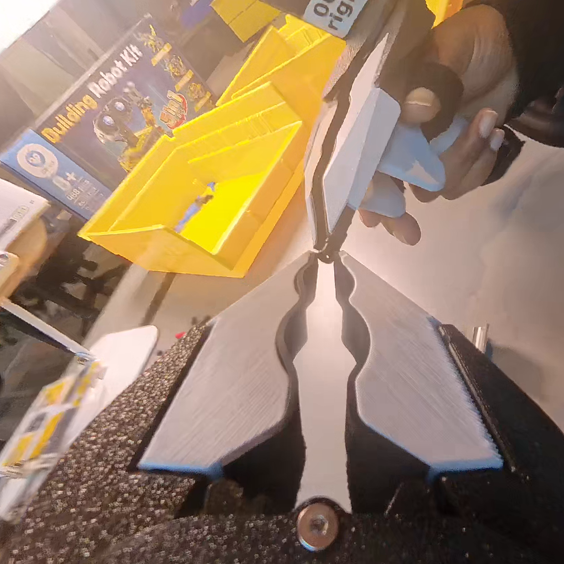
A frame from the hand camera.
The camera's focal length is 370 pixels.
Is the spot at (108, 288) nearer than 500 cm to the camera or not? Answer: yes
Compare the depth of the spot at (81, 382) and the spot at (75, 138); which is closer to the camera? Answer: spot at (81, 382)
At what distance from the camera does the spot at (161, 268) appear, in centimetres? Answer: 54.8
